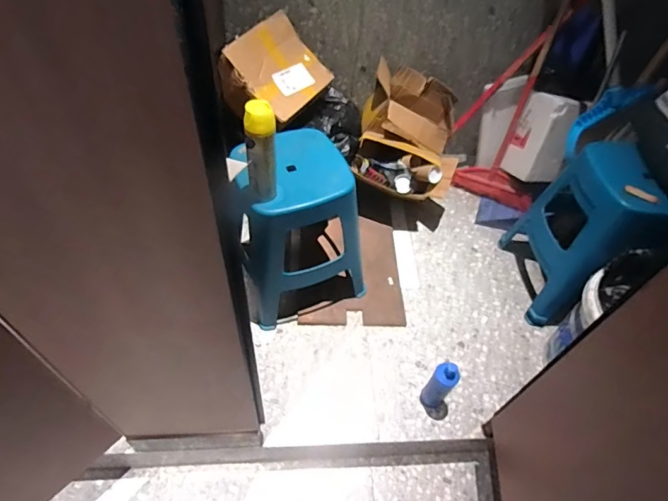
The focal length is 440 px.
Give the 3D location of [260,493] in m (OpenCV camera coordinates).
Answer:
(-0.194, 0.641, 1.157)

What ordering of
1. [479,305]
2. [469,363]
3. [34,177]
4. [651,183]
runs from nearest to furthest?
[34,177]
[651,183]
[469,363]
[479,305]

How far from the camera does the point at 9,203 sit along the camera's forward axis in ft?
1.58

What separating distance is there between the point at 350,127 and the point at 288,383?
840mm

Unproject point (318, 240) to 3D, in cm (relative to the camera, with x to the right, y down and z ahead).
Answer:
(-5.3, -3.4, 151.0)

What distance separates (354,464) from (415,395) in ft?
0.83

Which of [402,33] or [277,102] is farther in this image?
[402,33]

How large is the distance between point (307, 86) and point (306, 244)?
0.51 metres

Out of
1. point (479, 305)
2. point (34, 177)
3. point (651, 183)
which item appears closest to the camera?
point (34, 177)

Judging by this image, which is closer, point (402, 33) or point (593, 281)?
point (593, 281)

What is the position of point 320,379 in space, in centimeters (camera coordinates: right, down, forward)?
(-3.8, 36.4, 123.3)

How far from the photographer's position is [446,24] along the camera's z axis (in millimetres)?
1405

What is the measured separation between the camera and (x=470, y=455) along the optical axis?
49.33 inches

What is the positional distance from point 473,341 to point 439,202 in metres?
0.57

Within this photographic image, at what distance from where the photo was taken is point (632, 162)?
1.15 metres

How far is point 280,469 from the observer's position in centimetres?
119.0

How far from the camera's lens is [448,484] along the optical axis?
47.42 inches

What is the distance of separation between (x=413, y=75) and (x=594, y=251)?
2.670 ft

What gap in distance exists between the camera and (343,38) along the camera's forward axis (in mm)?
1415

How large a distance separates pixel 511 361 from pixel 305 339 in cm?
61.0

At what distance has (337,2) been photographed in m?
1.33

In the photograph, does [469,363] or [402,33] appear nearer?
[469,363]

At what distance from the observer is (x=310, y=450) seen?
1.24 meters
